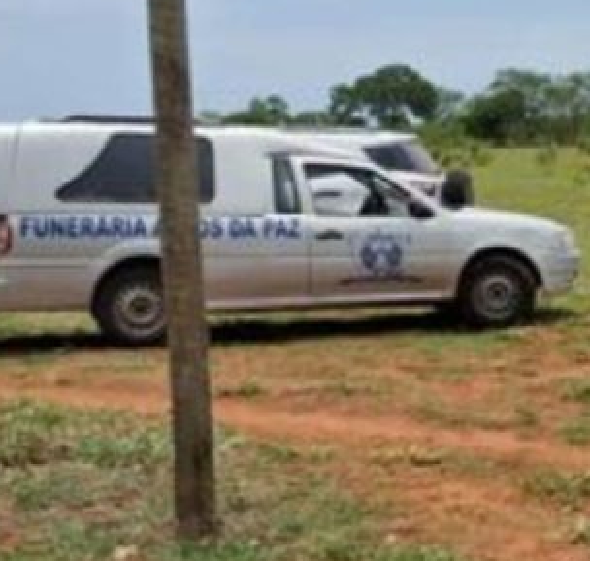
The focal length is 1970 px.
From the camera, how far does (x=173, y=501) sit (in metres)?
7.95

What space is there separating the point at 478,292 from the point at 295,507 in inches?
295

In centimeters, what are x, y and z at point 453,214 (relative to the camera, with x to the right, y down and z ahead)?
(124, -52, 1541)

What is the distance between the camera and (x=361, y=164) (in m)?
15.2

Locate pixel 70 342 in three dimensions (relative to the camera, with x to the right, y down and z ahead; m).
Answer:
(-1.74, 0.48, 15.32)

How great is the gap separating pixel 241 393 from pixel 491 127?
2298 inches

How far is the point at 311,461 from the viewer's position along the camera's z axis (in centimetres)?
924

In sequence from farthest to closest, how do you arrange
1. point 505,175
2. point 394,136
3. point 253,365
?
point 505,175 → point 394,136 → point 253,365

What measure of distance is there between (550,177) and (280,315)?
2798 centimetres

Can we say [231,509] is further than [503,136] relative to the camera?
No

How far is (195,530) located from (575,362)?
19.8 feet

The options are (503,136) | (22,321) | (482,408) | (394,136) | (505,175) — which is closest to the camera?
(482,408)

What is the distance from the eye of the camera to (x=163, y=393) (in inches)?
479

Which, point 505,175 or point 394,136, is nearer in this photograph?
point 394,136

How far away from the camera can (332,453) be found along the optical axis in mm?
9510

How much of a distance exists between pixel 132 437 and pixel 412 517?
2.25m

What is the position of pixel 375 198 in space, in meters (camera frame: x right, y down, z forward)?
(0.62, -0.63, 15.25)

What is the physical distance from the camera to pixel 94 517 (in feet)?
26.3

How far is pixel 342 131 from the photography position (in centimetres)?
2227

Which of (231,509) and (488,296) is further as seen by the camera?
(488,296)

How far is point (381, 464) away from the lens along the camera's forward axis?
915 cm

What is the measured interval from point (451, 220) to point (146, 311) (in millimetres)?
2514

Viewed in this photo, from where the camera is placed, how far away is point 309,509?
26.3 ft
